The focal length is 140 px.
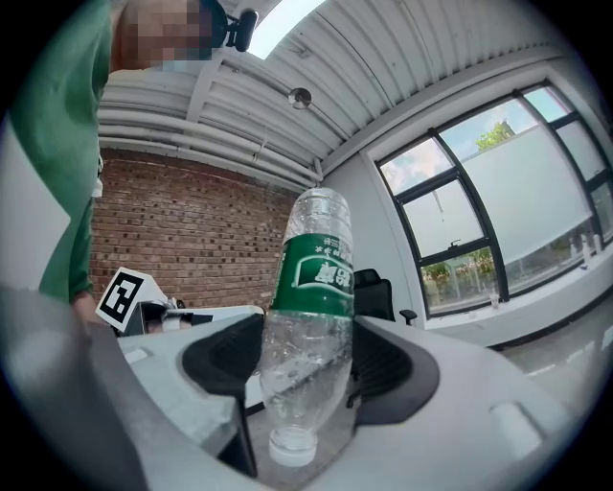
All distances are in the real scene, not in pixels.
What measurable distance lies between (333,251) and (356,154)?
2228 mm

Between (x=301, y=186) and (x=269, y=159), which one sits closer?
(x=269, y=159)

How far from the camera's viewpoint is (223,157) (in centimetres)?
135.5

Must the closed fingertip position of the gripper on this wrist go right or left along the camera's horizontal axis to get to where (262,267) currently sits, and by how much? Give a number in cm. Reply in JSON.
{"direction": "left", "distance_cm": 45.5}

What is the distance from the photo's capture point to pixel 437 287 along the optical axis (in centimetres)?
128.3

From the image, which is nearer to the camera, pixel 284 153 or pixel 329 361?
pixel 329 361

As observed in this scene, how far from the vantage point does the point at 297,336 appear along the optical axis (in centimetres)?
7.1

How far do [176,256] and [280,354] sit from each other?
134.8cm

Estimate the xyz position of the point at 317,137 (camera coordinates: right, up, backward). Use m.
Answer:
(0.126, 1.458, -1.678)

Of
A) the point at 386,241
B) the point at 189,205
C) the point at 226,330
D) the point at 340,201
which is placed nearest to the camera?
the point at 226,330

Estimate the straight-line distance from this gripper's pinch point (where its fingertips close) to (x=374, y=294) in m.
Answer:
1.440

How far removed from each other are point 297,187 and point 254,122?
106.5cm

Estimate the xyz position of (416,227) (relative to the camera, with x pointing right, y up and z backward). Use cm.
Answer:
(129.2, 22.1, -149.2)

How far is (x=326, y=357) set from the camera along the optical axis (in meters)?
0.067

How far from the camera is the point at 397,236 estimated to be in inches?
55.38

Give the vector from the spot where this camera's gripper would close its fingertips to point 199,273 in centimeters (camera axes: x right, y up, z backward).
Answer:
(-88.5, -17.4, -91.3)

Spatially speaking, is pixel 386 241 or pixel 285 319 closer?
pixel 285 319

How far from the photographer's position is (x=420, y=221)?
1.451 metres

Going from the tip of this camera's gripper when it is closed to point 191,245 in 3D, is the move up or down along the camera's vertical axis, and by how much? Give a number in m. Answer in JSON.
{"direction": "up", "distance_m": 0.055}

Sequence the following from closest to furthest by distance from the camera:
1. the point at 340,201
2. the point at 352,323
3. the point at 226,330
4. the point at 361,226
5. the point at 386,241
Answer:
the point at 226,330 → the point at 352,323 → the point at 340,201 → the point at 386,241 → the point at 361,226

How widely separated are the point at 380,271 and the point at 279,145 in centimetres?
202.9

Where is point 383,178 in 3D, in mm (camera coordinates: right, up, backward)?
(1017, 908, -1722)

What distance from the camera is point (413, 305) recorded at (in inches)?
47.88

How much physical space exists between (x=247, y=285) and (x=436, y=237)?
6.770ft

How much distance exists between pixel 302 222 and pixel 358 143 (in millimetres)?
2131

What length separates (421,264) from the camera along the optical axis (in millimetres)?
1400

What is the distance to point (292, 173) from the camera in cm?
179.0
